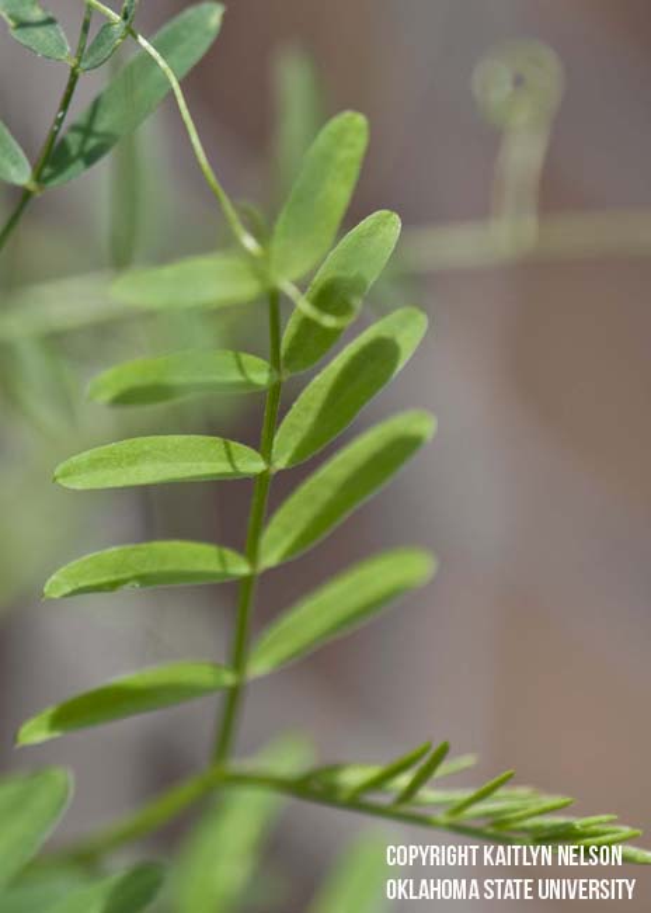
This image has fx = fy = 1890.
the camera and the narrow green leaflet located at (126,700) more than 4 inches apart?
Answer:
Yes.
What depth does the camera see the spot at (225,374) at?
Answer:
5.9 inches.
Say the depth of the spot at (229,277).
Answer:
6.3 inches.
Tell me the distance from the viewpoint to the spot at (329,281).
Answer:
5.6 inches.
